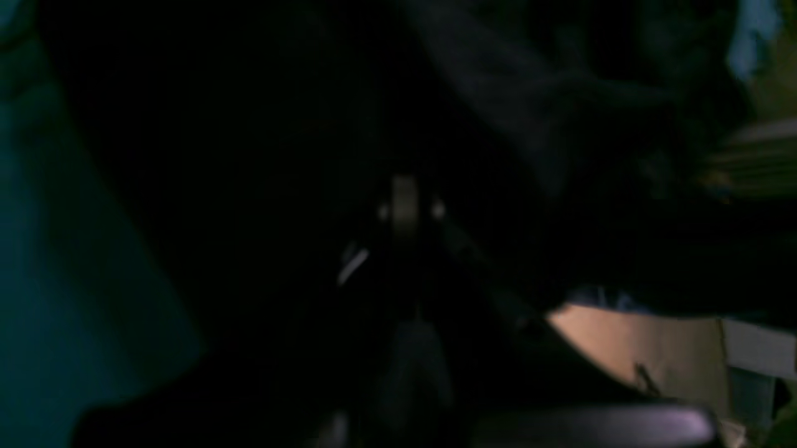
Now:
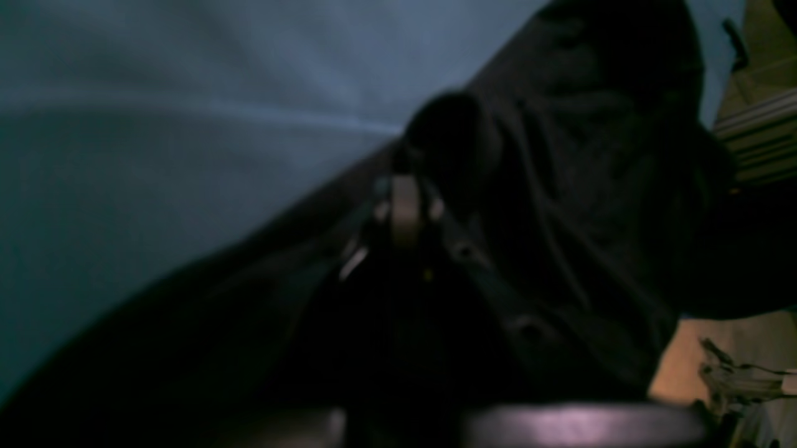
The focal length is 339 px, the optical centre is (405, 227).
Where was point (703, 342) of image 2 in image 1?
[637, 367]
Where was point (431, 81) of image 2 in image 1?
out of view
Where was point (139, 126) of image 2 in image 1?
out of view
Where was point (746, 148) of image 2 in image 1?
[750, 161]
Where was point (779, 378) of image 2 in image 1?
hidden
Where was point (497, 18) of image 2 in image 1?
out of view
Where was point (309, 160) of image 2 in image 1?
out of view
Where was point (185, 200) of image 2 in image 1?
out of view
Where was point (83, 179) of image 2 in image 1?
out of view
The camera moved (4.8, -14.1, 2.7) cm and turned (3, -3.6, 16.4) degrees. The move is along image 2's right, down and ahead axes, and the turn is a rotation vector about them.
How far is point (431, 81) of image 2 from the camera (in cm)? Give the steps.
Same point in image 1: out of view, so can't triangulate
Depth ≈ 17.3 cm
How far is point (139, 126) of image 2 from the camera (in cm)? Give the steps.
Same point in image 1: out of view, so can't triangulate
Depth ≈ 11.8 cm
